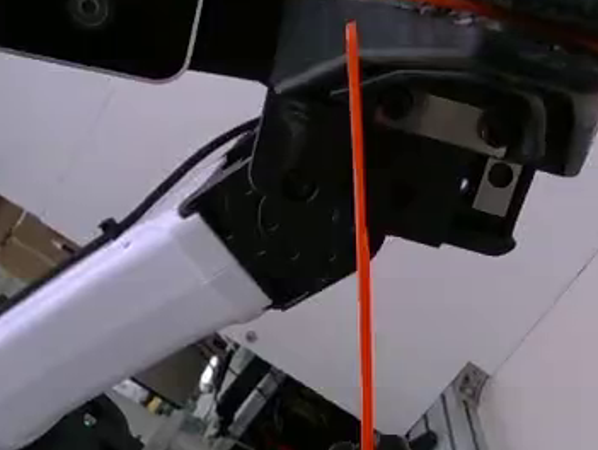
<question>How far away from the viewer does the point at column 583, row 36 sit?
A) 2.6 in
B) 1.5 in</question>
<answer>A</answer>
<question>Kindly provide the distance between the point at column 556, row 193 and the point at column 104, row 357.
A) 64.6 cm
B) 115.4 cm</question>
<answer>A</answer>
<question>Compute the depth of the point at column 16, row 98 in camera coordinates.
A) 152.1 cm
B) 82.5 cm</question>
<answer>B</answer>
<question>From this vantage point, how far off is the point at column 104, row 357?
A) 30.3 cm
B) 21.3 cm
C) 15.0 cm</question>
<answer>A</answer>
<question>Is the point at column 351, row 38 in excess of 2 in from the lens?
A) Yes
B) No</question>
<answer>A</answer>
